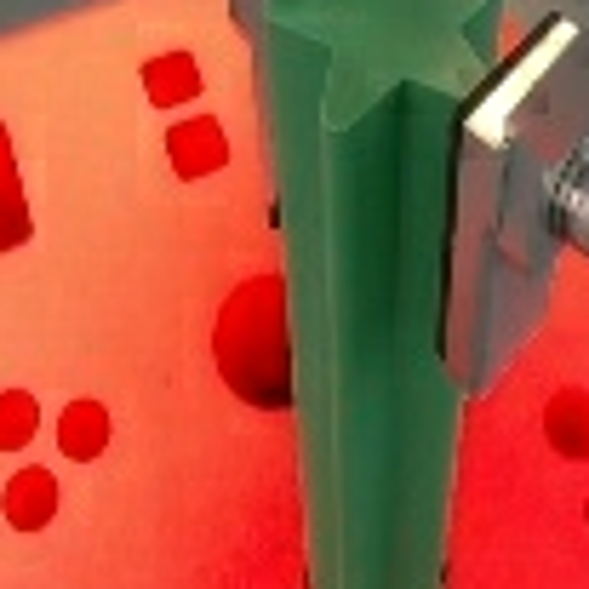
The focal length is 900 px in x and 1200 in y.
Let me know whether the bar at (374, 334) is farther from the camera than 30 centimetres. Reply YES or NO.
NO
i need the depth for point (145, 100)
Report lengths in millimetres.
It's about 303 millimetres away.
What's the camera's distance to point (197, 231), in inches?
It's about 11.0 inches away.
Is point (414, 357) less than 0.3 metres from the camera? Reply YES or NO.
YES
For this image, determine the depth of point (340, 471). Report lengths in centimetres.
It's about 16.0 centimetres away.
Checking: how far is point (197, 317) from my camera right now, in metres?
0.265 metres.
